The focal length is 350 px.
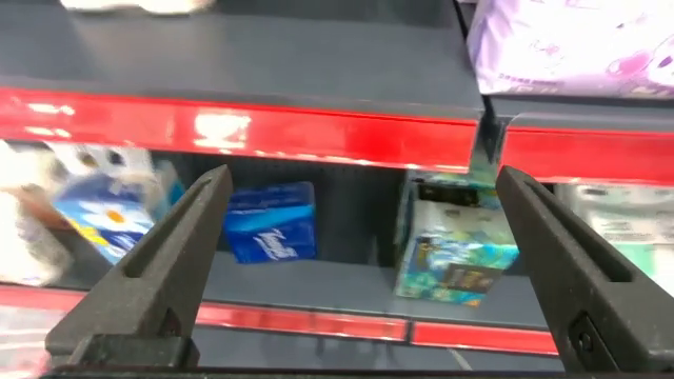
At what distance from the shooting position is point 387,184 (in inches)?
28.41

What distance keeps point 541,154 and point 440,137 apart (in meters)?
0.075

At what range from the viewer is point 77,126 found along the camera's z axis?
27.1 centimetres

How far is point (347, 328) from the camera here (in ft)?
1.887

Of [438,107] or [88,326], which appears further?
[438,107]

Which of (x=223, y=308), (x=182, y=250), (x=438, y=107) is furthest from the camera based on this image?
(x=223, y=308)

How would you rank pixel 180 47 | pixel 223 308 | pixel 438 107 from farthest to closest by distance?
pixel 223 308 > pixel 180 47 > pixel 438 107

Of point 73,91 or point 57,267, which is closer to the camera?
point 73,91

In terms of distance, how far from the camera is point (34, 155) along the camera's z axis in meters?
0.581

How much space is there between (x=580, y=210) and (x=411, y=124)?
1.564 ft

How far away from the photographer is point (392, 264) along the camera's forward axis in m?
0.624

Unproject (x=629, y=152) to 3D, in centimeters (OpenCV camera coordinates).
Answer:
(21.0, -2.9, 24.9)

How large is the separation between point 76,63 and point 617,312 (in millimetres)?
376

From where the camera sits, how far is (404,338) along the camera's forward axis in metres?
0.576

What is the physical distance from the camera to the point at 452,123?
0.246m

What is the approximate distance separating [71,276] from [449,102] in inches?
27.81

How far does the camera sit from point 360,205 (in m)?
0.703

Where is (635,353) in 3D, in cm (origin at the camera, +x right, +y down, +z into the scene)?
(5.5, 3.0, 6.5)

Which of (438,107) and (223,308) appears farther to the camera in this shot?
(223,308)

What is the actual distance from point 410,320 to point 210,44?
48.5cm

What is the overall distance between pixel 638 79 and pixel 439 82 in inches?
5.18

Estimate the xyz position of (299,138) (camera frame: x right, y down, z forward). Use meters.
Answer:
(-0.029, -0.040, 0.259)

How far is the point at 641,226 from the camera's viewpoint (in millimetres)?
564
